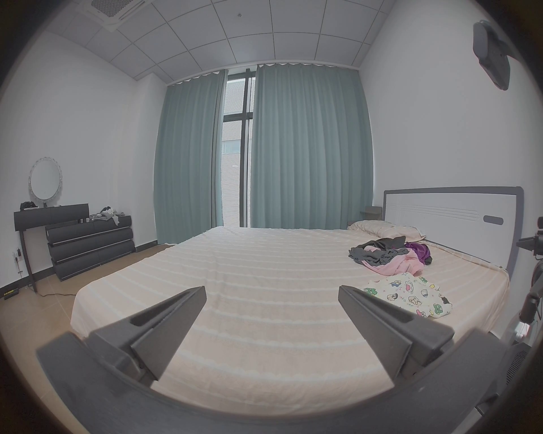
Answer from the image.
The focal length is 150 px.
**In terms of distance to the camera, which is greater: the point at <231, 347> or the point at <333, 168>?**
point at <333, 168>

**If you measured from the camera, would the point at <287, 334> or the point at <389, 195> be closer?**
point at <287, 334>

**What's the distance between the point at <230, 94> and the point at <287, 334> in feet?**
9.2

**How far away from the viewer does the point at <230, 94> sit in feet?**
6.1

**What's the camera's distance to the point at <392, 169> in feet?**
4.4

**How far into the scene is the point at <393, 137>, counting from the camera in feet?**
4.0

